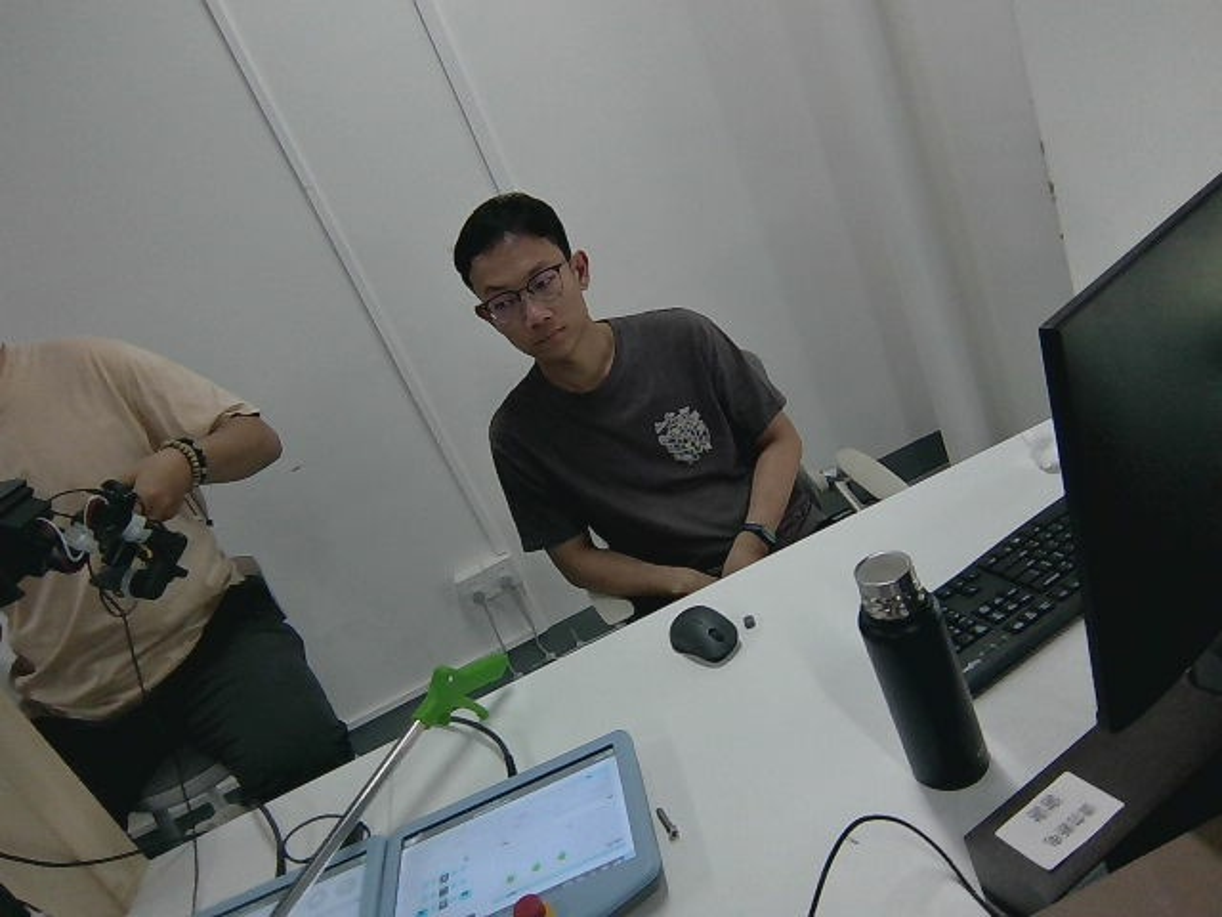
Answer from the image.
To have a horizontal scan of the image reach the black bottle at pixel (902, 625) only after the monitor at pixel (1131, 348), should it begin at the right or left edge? Right.
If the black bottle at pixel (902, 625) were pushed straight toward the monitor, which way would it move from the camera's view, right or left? Right.
